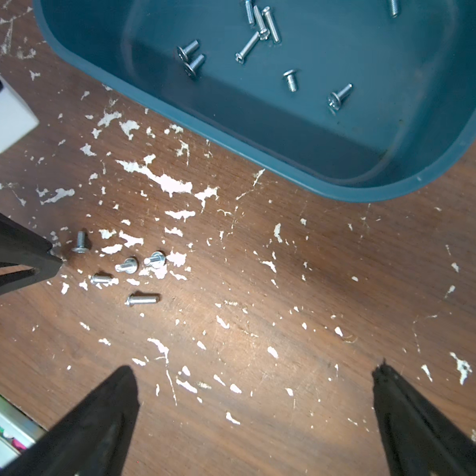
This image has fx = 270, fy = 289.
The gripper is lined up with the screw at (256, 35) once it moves 0.001 m to the right and 0.119 m up.
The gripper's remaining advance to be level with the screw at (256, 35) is 0.164 m.
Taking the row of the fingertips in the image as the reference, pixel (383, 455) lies below it.
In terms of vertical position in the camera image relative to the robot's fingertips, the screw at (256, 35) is further up.
